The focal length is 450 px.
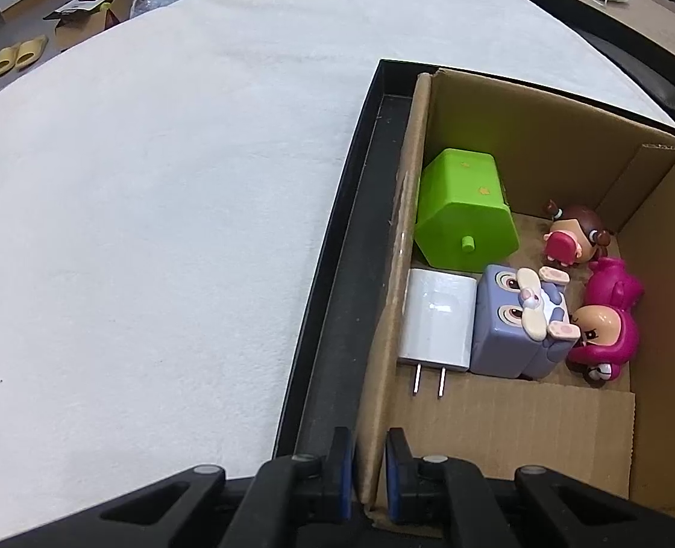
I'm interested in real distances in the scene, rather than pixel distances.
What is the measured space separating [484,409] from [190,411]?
150 millimetres

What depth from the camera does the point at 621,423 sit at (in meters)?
0.185

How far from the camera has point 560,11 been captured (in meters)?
0.456

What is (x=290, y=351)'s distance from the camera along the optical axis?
234 millimetres

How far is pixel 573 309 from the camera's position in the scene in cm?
21.7

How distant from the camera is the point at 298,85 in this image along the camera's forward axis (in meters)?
0.349

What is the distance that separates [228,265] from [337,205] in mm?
74

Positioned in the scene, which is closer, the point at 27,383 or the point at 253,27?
the point at 27,383

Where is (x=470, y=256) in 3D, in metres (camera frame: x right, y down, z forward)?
(0.066, -0.010, 0.219)

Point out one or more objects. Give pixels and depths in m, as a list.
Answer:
- pink doll [607,333]: 0.187 m
- white charger [439,321]: 0.203 m
- small brown-haired doll [574,230]: 0.221 m
- green block [463,212]: 0.205 m
- purple cube toy [517,327]: 0.182 m

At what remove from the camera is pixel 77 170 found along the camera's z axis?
320mm

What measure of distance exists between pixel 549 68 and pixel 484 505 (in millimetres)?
410

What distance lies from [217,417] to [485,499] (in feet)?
0.566

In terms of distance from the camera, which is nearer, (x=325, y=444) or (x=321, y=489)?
(x=321, y=489)

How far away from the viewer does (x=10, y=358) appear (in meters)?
0.241

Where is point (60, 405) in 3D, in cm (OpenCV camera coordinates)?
(-16.8, 7.2, 22.3)

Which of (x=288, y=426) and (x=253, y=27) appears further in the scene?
(x=253, y=27)

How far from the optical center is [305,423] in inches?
8.30
